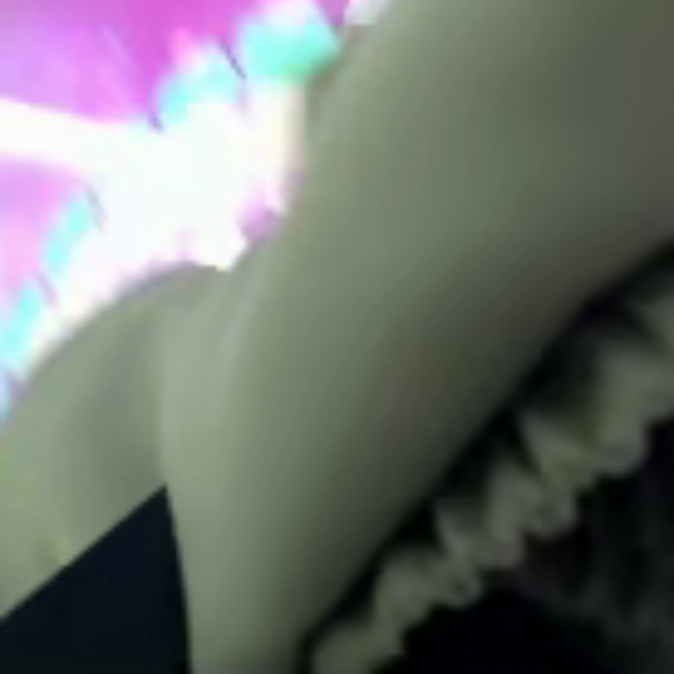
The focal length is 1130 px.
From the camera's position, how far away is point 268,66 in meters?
0.43

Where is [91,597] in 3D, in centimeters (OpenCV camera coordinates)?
(-2.5, 2.6, 11.3)

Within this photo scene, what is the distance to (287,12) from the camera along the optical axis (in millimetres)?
427

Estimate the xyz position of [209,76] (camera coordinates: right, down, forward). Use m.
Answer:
(-0.052, -0.107, 0.456)

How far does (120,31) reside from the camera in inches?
19.63

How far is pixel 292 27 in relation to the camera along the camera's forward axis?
16.73 inches

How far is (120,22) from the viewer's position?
499 mm

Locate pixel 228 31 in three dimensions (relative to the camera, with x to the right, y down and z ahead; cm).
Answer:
(-4.3, -12.3, 44.9)

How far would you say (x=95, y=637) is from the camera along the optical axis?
0.10 metres

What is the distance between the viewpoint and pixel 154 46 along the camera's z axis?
1.578ft

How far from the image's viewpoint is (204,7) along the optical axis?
46.0 cm

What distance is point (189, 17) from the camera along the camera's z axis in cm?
46.6
